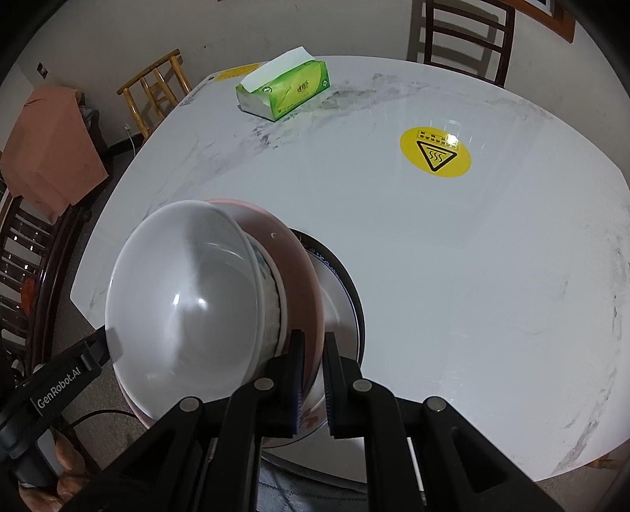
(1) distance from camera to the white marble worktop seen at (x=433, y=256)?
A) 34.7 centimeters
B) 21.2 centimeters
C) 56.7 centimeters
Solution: B) 21.2 centimeters
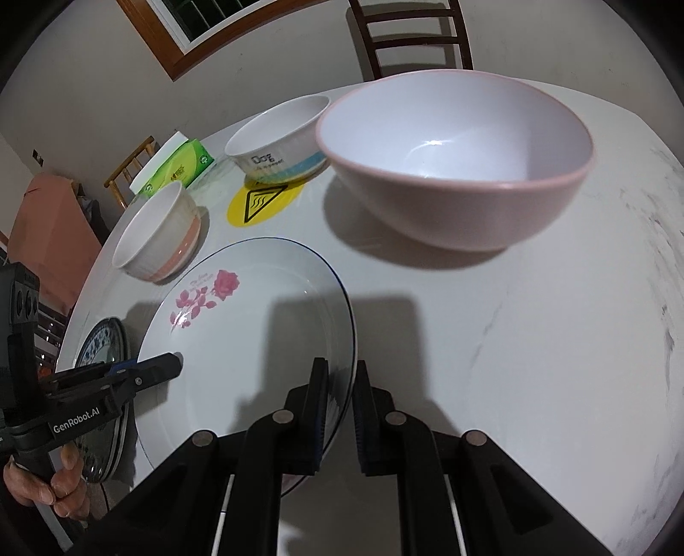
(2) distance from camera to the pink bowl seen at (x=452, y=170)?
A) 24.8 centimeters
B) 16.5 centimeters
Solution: B) 16.5 centimeters
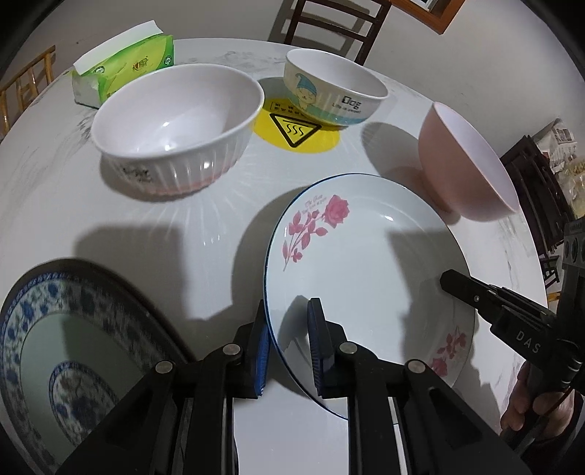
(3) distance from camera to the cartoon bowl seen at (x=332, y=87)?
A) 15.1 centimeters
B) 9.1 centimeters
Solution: A) 15.1 centimeters
